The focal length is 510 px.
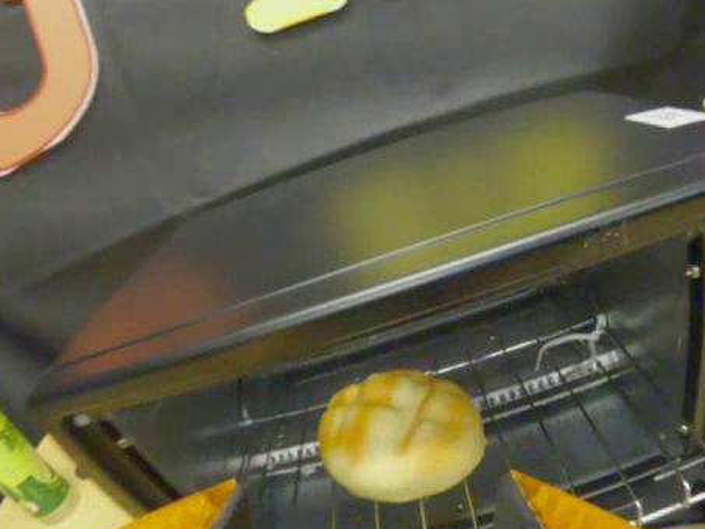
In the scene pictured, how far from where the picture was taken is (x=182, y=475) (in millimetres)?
197

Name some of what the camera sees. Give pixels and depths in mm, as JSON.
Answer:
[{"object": "toaster oven", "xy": [456, 252], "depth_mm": 143}]

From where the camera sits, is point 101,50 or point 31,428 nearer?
point 101,50

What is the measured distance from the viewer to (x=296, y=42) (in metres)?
0.491

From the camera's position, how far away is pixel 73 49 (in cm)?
48.2

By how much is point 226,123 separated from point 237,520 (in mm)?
471

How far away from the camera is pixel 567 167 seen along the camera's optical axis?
0.613 ft

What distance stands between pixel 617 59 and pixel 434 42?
213 millimetres

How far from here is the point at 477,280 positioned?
13.5cm

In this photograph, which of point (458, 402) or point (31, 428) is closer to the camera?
point (458, 402)

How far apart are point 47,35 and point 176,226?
33.6 cm

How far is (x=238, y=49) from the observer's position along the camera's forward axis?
0.492 metres

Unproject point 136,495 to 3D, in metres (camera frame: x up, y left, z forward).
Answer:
(-0.106, 0.090, 0.174)

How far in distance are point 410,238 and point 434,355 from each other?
0.653 ft

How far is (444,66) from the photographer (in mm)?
493

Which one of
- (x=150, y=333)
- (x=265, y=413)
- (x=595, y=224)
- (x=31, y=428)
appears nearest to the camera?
(x=595, y=224)

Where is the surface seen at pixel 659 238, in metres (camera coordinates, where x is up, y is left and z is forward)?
(0.010, -0.089, 0.130)

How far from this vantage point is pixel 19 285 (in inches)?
21.44
